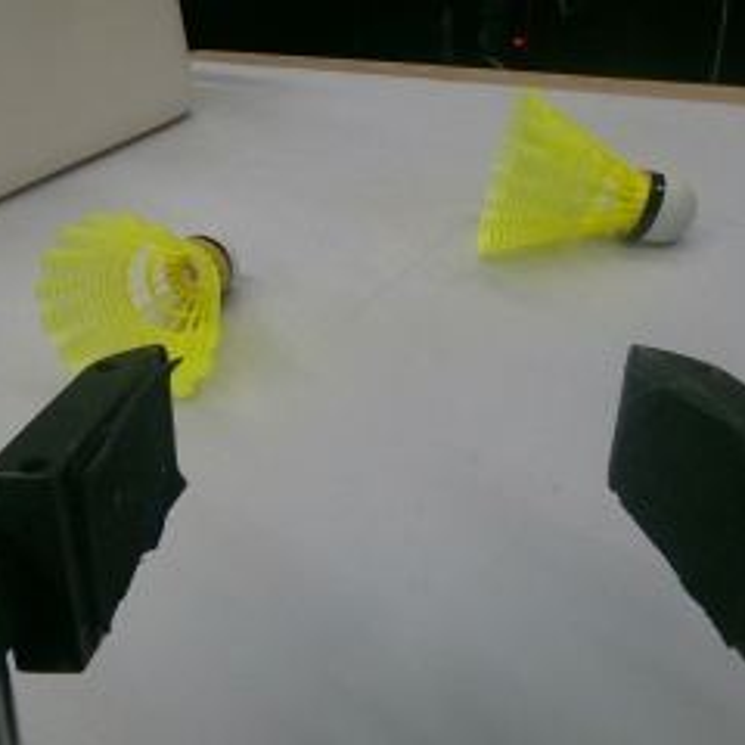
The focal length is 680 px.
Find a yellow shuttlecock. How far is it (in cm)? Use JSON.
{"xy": [135, 280], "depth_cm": 24.4}
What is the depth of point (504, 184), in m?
0.256
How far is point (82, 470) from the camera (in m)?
0.070
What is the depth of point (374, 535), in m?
0.174
